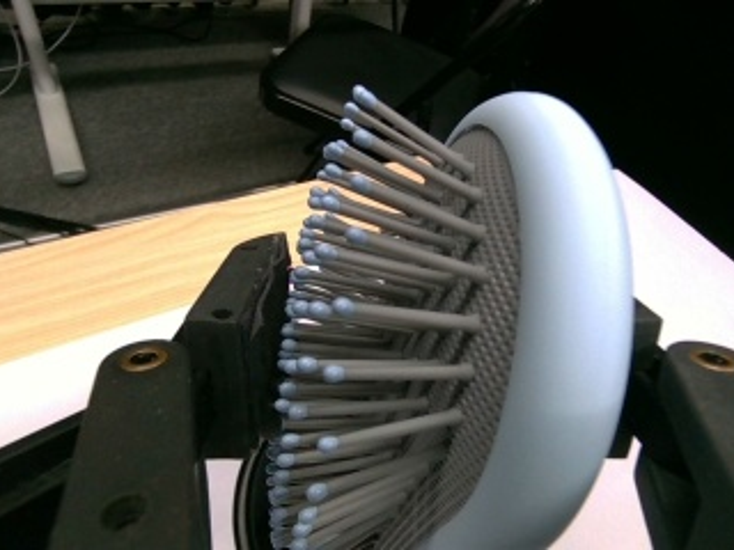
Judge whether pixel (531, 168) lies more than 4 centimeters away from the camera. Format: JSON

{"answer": true}

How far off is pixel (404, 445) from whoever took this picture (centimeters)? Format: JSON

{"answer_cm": 8.1}

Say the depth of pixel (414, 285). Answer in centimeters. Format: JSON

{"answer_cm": 8.5}

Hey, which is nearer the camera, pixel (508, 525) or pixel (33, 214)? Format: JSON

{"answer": "pixel (508, 525)"}

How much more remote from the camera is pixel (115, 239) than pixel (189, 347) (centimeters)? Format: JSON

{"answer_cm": 26.7}

